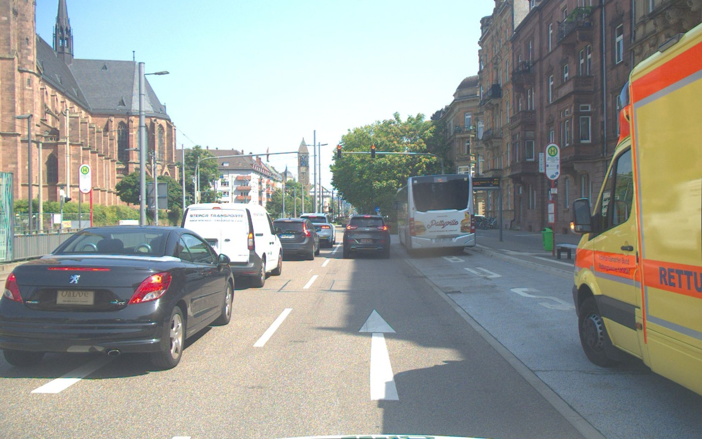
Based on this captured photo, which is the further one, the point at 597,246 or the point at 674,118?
the point at 597,246

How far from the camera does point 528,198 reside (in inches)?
1842

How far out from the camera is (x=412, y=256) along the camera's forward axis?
2339 centimetres

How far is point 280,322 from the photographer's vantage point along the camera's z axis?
870 cm

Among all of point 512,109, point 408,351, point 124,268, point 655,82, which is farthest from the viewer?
point 512,109

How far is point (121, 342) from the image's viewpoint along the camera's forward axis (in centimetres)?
553

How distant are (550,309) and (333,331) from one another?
3762mm

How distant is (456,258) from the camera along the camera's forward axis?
21124mm

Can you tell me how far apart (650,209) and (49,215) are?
68.7 m

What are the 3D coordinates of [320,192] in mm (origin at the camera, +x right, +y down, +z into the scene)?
(-4361, -2680, 70967)

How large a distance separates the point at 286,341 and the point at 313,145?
179ft

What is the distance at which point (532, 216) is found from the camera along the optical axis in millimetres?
45431

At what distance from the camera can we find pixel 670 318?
4.41 m

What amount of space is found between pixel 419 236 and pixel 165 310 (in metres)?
17.4

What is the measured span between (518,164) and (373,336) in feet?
130

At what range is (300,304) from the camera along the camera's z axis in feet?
34.5

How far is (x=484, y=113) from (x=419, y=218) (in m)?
43.0

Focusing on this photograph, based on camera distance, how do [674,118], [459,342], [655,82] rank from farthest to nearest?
[459,342], [655,82], [674,118]

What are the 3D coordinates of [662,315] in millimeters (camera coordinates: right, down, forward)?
(2334, 727, 4503)

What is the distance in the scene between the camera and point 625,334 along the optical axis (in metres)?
5.46

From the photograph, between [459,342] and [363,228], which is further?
[363,228]

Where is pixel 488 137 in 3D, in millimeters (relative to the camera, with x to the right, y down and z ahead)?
(12462, -7019, 55734)

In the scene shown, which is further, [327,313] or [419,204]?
[419,204]
